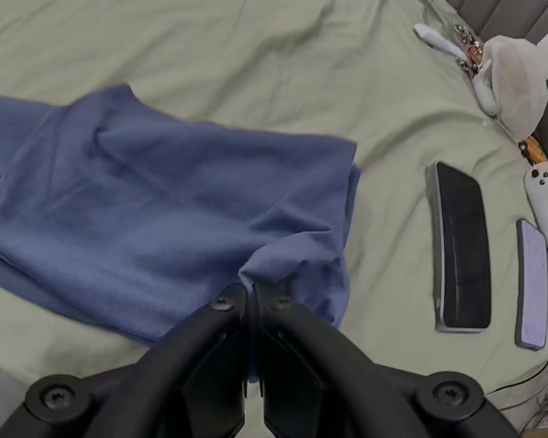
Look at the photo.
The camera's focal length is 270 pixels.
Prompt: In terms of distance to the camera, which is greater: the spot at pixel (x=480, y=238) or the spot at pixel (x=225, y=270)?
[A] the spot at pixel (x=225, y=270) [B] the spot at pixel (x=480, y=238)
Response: B

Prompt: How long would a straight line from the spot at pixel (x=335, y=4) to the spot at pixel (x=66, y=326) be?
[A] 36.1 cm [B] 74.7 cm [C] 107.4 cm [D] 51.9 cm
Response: D

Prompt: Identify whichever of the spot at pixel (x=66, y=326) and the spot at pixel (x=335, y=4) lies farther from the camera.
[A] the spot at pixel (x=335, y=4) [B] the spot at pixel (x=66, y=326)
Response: A

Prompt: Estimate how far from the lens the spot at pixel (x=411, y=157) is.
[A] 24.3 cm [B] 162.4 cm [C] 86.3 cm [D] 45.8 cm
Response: A

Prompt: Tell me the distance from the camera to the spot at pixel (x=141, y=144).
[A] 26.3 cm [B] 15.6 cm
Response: B

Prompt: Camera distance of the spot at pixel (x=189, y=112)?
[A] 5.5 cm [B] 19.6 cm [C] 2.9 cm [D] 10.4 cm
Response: B

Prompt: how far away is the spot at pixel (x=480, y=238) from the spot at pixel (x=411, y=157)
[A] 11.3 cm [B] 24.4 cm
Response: A

